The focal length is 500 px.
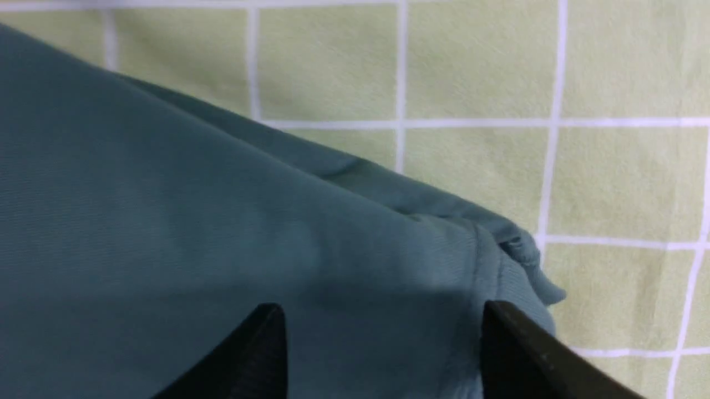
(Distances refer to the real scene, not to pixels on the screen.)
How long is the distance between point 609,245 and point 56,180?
0.587 feet

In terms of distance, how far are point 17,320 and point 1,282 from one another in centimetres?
1.2

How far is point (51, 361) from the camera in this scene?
156 millimetres

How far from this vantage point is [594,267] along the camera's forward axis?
17.8cm

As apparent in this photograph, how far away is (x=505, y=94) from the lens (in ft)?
0.551

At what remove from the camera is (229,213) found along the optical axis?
0.495ft

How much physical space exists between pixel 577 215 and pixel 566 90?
4.3 centimetres

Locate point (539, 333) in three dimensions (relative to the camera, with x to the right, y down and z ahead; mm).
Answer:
(34, 24, 97)

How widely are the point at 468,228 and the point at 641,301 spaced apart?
0.245 ft

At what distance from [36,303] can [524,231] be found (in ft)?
0.505

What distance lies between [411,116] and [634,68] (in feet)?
0.242

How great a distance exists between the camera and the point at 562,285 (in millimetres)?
180

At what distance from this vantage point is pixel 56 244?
14.9 centimetres

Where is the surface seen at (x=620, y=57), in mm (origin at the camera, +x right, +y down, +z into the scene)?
(83, -49, 164)

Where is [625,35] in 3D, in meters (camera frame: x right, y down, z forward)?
(0.084, -0.056, 0.163)

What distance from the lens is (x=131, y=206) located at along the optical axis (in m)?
0.149

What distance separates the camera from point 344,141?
0.173 metres

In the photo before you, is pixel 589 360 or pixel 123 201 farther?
pixel 589 360

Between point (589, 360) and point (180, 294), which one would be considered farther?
point (589, 360)

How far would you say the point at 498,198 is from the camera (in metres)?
0.174
